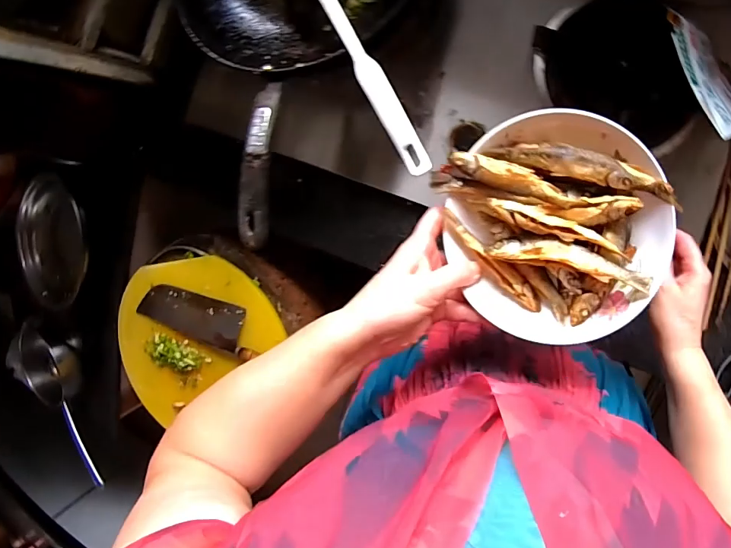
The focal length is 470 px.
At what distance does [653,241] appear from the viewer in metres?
0.31

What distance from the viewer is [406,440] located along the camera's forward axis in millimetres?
274

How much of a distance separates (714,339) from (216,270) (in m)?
0.74

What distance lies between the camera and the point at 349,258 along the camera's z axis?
0.72m

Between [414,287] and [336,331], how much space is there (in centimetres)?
6.8

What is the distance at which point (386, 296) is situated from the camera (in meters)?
0.35

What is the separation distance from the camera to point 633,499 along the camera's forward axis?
0.651 feet

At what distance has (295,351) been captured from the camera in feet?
1.17

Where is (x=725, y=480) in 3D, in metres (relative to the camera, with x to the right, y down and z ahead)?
(0.305, 0.194, 0.294)

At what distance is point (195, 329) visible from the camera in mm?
736

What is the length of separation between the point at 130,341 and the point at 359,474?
68.4cm

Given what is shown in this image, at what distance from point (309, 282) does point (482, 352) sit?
14.81 inches

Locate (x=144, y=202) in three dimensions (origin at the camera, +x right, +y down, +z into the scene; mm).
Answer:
(-401, -119, 771)

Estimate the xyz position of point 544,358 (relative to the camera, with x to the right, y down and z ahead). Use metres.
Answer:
(0.166, 0.082, 0.416)

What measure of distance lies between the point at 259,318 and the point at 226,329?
61 millimetres

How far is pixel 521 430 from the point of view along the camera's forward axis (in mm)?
256

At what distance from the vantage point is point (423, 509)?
217mm

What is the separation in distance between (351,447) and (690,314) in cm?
31.3
